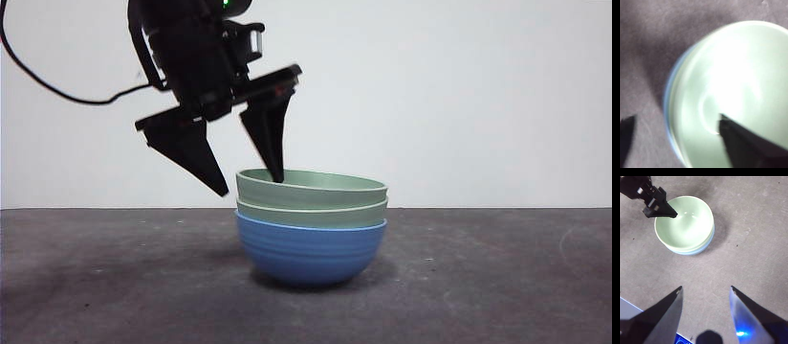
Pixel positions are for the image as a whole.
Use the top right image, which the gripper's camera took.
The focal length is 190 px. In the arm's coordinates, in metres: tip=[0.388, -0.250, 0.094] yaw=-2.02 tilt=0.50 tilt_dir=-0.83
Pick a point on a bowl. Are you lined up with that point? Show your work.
Bowl: at (739, 95)
Spot straight below the gripper: (671, 117)
Offset right in the picture ≈ 0.088 m
Offset up in the picture ≈ 0.020 m
Picture right, in the arm's axes = (cos(yaw), sin(yaw)) = (cos(-2.02), sin(-2.02)) = (-0.434, -0.901)
Picture up, in the arm's axes = (-sin(yaw), cos(yaw)) = (0.901, -0.434)
Move = offset right × picture right + offset up × picture up = 0.088 × (-0.434, -0.901) + 0.020 × (0.901, -0.434) = (-0.020, -0.088) m
Target = tip + move = (0.388, -0.250) + (-0.020, -0.088) = (0.368, -0.338) m
Distance to move = √((-0.020)² + (-0.088)²) = 0.090 m
Lined up (within 0.02 m)? 0.090 ≥ 0.02, so no
